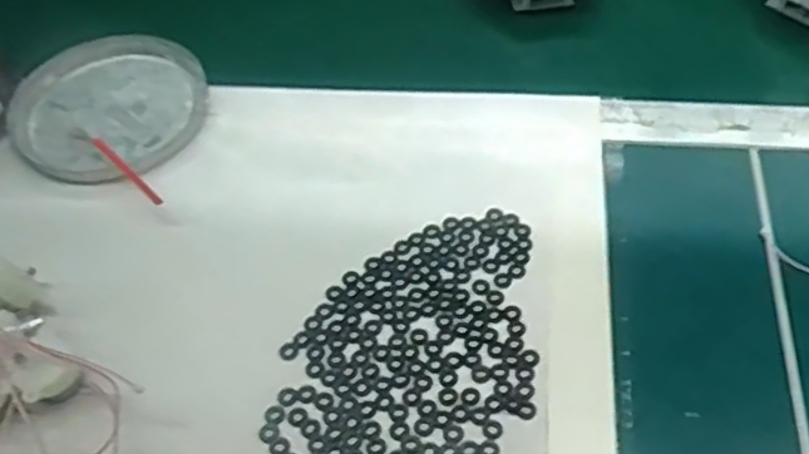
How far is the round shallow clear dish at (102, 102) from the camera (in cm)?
51.6
